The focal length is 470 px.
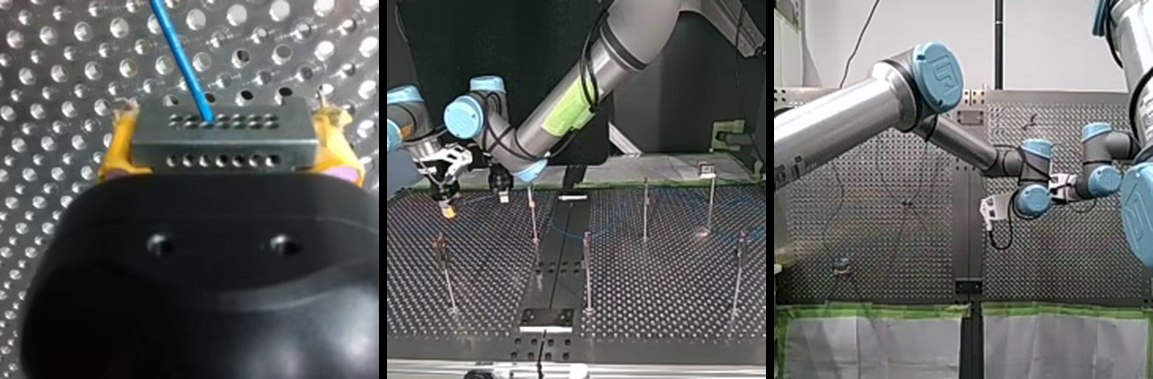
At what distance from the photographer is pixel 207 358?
67 millimetres

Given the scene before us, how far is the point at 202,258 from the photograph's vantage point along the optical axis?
0.075 meters

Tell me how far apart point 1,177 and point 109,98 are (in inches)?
3.97

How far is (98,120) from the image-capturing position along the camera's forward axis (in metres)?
0.272

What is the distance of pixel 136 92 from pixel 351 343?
0.211 meters

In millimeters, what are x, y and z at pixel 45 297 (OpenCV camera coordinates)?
(-24, 18, 78)

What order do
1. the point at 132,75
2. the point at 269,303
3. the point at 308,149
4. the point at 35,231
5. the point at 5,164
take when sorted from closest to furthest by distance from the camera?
the point at 269,303 < the point at 308,149 < the point at 132,75 < the point at 5,164 < the point at 35,231

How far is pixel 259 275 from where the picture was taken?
0.234 feet

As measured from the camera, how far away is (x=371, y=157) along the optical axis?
0.247 m

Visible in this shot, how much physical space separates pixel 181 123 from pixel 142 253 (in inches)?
2.26

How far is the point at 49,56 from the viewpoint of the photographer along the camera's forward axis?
25.9 centimetres

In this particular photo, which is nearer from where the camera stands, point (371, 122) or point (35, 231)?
point (371, 122)

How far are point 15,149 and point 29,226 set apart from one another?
0.059 m

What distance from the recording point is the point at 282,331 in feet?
0.220

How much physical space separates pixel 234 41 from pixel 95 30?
0.236 ft

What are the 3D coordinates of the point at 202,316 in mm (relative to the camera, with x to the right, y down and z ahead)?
(2, 18, 68)

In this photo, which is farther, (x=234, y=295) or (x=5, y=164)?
(x=5, y=164)

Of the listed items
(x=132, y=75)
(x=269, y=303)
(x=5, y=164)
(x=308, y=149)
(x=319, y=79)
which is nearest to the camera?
(x=269, y=303)

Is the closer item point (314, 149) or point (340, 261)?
point (340, 261)

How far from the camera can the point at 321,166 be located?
0.398 ft

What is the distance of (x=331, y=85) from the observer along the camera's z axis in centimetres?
23.3

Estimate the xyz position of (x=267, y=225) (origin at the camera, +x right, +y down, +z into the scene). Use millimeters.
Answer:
(14, 6, 81)

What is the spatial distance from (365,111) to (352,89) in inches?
0.53
